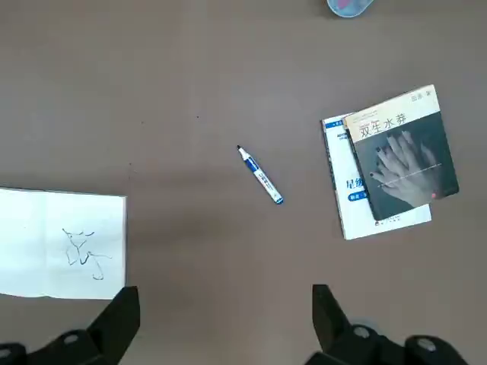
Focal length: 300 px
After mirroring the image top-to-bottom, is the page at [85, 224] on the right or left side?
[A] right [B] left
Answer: B
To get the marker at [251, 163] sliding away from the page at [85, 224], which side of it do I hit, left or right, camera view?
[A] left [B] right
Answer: A
